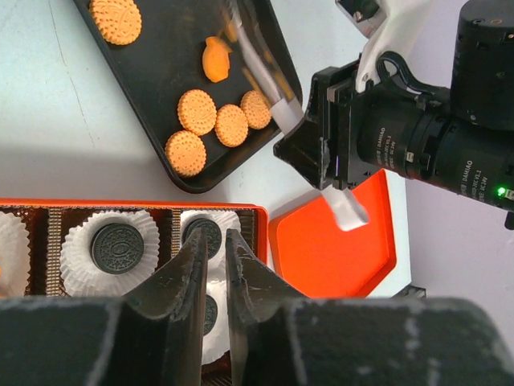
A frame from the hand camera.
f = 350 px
Prompt: Must the black tray at 157,70 go left or right to be in the horizontal centre of the picture?
Response: right

Prompt: Looking at this image, if the gripper moves 20 inches forward, will the fingertips travel beyond the black tray at 157,70? Answer yes or no.
Response: yes

